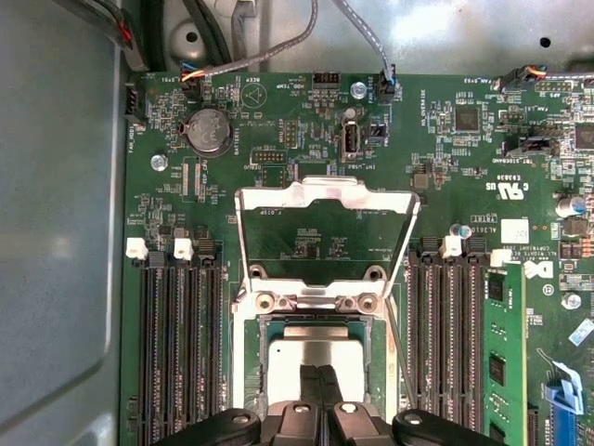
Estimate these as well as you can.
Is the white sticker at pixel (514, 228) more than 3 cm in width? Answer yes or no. No.
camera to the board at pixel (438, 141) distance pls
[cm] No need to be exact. The depth is 17 cm.
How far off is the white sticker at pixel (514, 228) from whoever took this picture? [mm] Roughly 173 mm from the viewpoint.
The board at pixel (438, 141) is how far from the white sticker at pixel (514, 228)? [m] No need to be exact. 0.05 m
